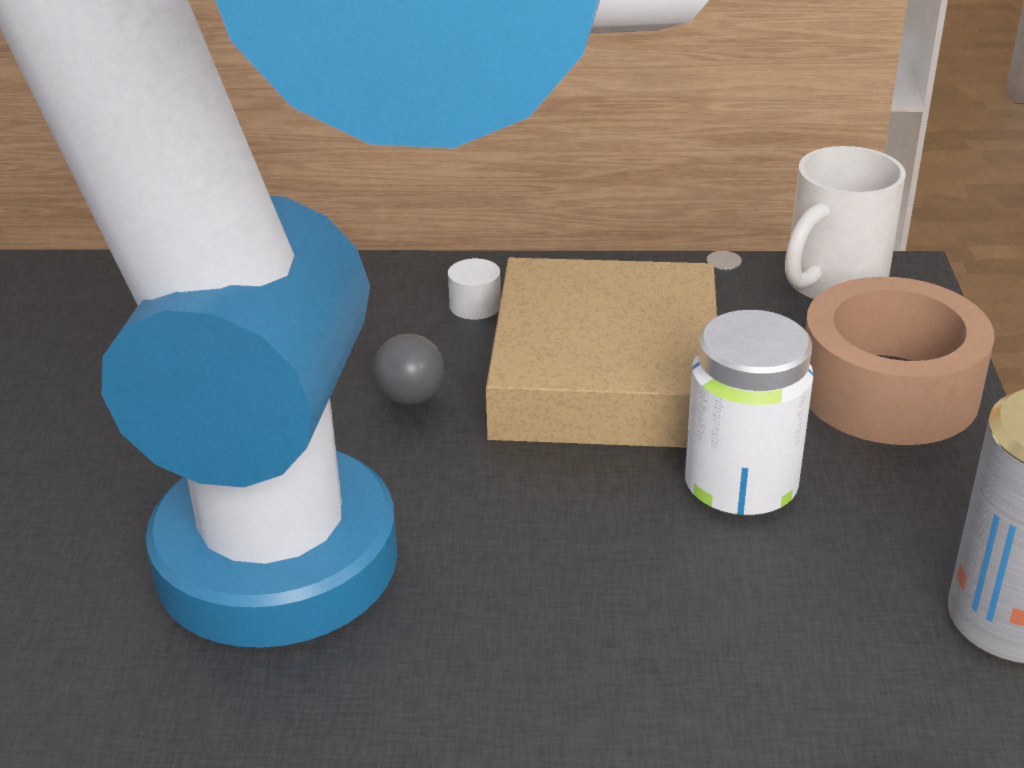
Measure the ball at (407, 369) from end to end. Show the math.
Physical size ≈ 4.2 cm
Endpoints: (372, 369), (443, 369)
Size in the image = 443 − 372 = 71 px
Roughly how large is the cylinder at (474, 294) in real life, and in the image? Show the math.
Physical size ≈ 4.0 cm
Endpoints: (474, 259), (474, 318)
Size in the image = 318 − 259 = 59 px
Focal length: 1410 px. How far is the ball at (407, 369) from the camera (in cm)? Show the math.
Distance from the camera = focal length × physical size / size in the image = 1410 × 4.2 / 71 = 83.4 cm
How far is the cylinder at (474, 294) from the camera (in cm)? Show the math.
Distance from the camera = focal length × physical size / size in the image = 1410 × 4.0 / 59 = 95.6 cm
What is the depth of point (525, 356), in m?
0.819
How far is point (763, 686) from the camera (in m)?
0.661
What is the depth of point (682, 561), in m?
0.732
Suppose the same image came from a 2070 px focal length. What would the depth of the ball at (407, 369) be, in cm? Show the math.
Distance from the camera = focal length × physical size / size in the image = 2070 × 4.2 / 71 = 122.5 cm
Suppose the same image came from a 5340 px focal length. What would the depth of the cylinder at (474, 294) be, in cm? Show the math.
Distance from the camera = focal length × physical size / size in the image = 5340 × 4.0 / 59 = 362.0 cm
